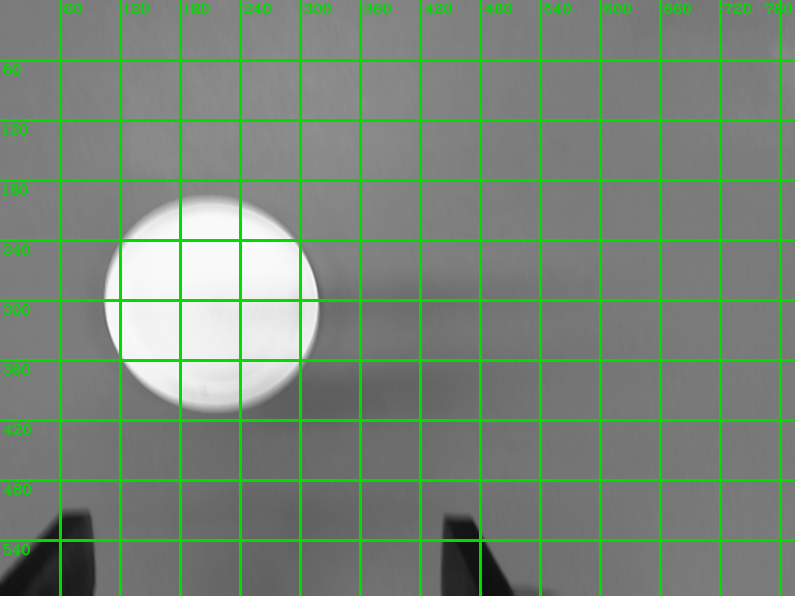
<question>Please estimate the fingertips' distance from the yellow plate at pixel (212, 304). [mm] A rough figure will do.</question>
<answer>~381 millimetres</answer>
